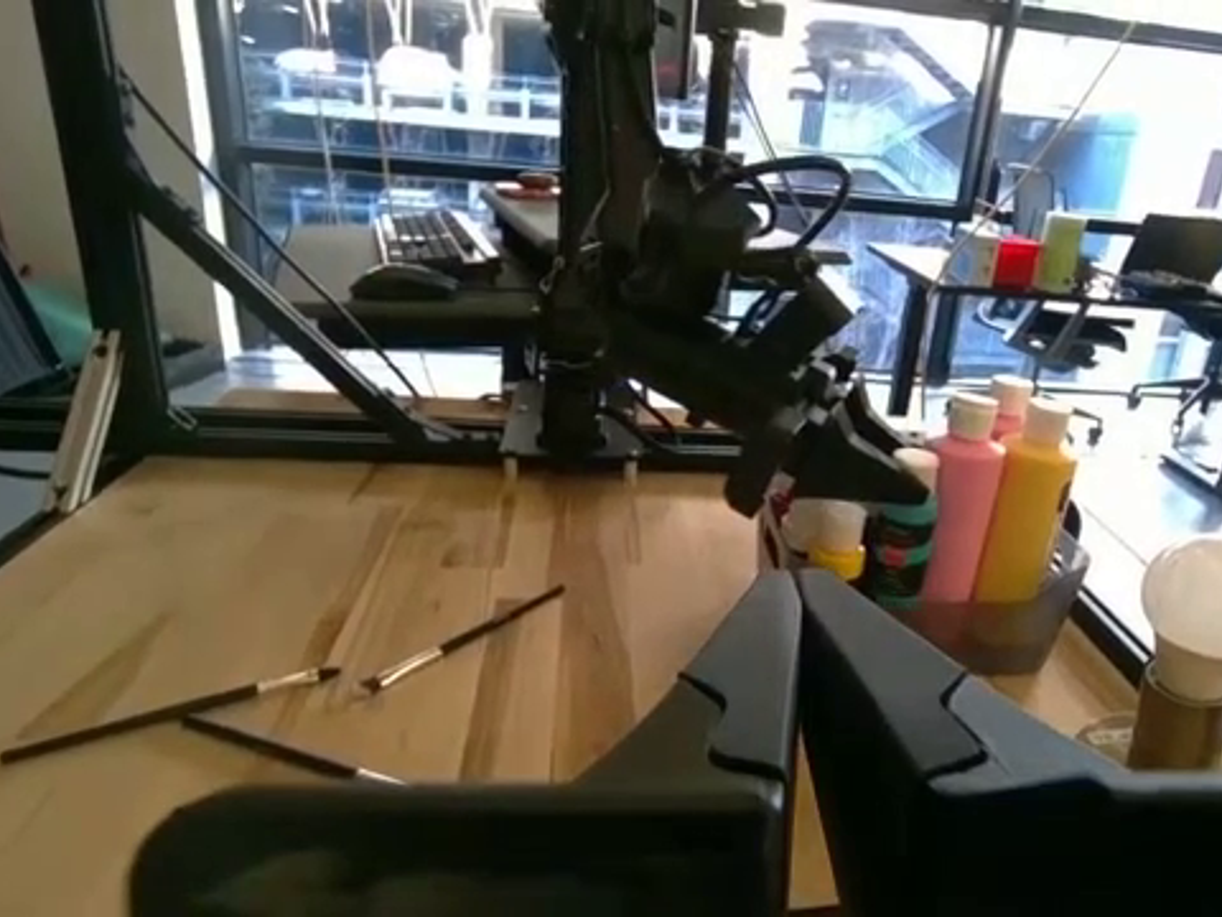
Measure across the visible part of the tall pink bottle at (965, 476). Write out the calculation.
Physical size ~ 12.9 cm
Edge pixels: (959, 603), (970, 395)
Size in pixels = sqrt((970 - 959)**2 + (603 - 395)**2) = 208 px
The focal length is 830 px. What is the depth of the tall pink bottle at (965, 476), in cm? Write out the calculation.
Depth = focal length * physical size / size in pixels = 830 * 12.9 / 208 = 51.5 cm
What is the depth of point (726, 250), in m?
0.44
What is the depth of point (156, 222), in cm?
62.6
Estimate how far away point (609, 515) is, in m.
0.68
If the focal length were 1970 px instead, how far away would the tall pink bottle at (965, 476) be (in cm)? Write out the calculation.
Depth = focal length * physical size / size in pixels = 1970 * 12.9 / 208 = 122.2 cm
